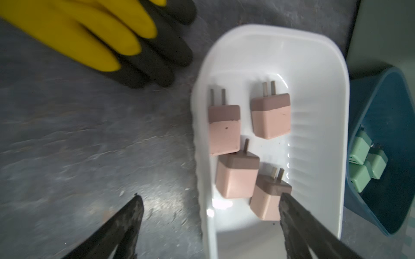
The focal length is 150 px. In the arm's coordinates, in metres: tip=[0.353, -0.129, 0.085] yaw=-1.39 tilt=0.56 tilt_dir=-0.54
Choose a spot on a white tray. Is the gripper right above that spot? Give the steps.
White tray: at (319, 125)
Going straight down, the gripper lands at: (184, 171)
Gap right in the picture ≈ 0.162 m
Gap up in the picture ≈ 0.047 m
Picture right, in the arm's axes = (cos(yaw), sin(yaw)) = (cos(-1.39), sin(-1.39)) = (0.180, -0.984)
Picture up, in the arm's axes = (-sin(yaw), cos(yaw)) = (0.984, 0.180)
Move = gap right · picture right + gap up · picture up = 0.162 · (0.180, -0.984) + 0.047 · (0.984, 0.180) = (0.075, -0.151) m
Goal = tip + move = (0.353, -0.129) + (0.075, -0.151) = (0.428, -0.280) m
Distance to move = √(0.075² + (-0.151)²) = 0.169 m
Lined up (within 0.02 m)? 0.169 ≥ 0.02, so no
